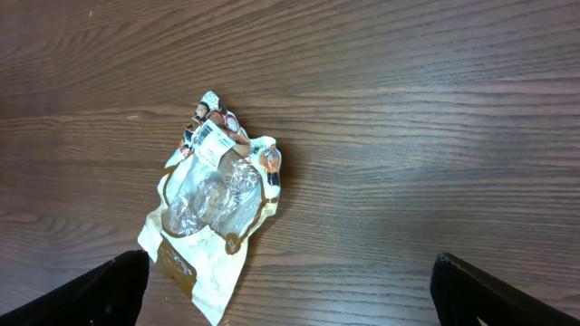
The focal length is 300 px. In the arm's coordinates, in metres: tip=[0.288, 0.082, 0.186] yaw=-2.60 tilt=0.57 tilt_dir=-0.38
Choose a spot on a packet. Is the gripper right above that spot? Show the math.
Packet: at (218, 186)
Going straight down, the gripper lands at: (363, 201)
Gap right in the image ≈ -0.141 m
Gap up in the image ≈ 0.011 m
Image right, in the arm's axes = (cos(yaw), sin(yaw)) = (cos(-2.60), sin(-2.60)) = (-0.857, -0.516)
Image up, in the arm's axes = (-sin(yaw), cos(yaw)) = (0.516, -0.857)
Move = gap right × image right + gap up × image up = -0.141 × (-0.857, -0.516) + 0.011 × (0.516, -0.857) = (0.127, 0.063) m
Goal = tip + move = (0.288, 0.082) + (0.127, 0.063) = (0.415, 0.145) m
Length of the move = √(0.127² + 0.063²) = 0.142 m
Lined up (within 0.02 m)? 0.142 ≥ 0.02, so no
